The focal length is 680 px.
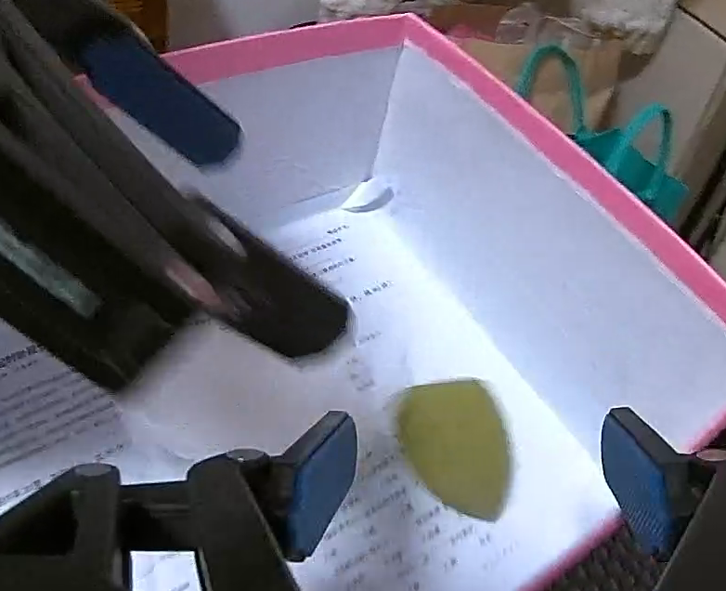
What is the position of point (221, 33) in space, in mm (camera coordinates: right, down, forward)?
(-331, -574, 1450)

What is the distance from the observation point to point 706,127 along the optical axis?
1035mm

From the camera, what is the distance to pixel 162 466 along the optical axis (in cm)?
24.8

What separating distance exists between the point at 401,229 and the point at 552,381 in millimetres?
109

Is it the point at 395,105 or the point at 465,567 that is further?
the point at 395,105

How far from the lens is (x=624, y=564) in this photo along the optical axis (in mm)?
249

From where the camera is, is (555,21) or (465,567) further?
(555,21)

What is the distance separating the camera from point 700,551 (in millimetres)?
66

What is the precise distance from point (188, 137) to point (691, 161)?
1.07 meters

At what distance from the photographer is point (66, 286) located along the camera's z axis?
92 mm

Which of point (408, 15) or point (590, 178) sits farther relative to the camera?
point (408, 15)

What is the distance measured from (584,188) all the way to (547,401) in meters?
0.10

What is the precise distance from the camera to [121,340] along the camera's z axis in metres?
0.10

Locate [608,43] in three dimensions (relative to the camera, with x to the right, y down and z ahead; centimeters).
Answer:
(39.2, -41.5, 102.8)

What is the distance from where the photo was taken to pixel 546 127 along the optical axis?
0.798 feet

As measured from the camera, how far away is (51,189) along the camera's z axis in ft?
0.27

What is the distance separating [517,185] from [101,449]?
0.630ft

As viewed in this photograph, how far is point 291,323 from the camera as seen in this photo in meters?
0.15

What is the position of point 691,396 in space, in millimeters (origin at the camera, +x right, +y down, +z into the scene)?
(113, 36, 220)

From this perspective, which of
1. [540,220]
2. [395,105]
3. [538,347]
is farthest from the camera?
[395,105]

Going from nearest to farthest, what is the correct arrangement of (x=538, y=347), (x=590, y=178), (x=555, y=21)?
(x=590, y=178), (x=538, y=347), (x=555, y=21)

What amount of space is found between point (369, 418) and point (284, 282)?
5.86 inches

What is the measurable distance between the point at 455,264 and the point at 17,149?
251 mm
